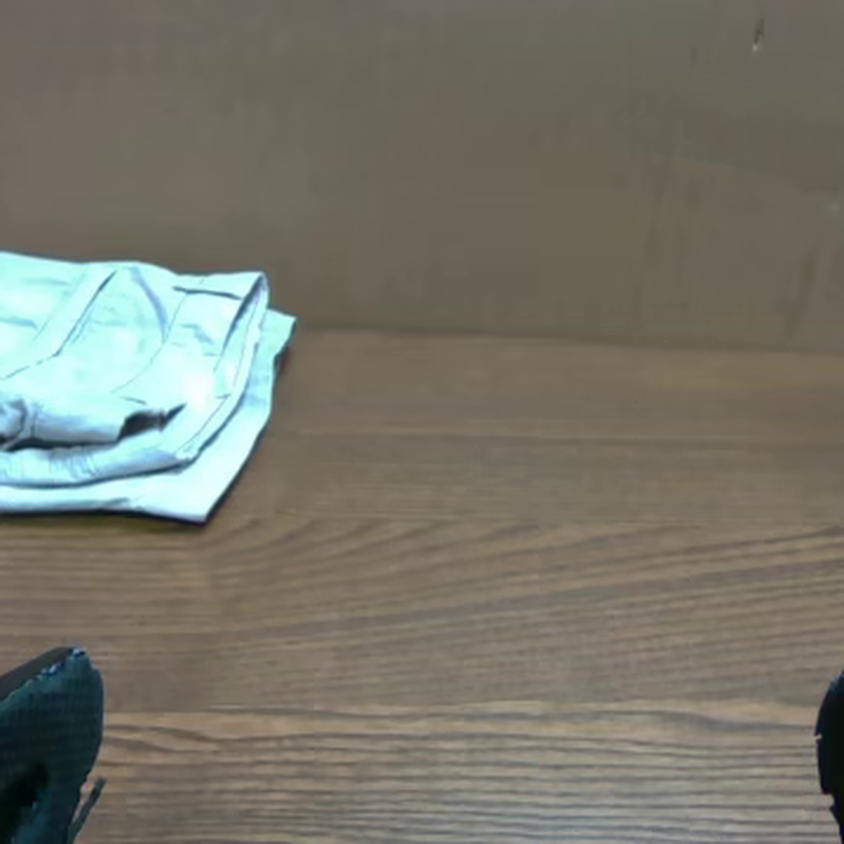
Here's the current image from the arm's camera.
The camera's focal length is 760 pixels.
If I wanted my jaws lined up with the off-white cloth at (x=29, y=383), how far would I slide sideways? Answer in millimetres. 240 millimetres left, roughly.
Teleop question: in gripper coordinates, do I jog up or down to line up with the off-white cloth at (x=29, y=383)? It's down in the gripper's frame.
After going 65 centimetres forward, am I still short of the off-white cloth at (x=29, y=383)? nope
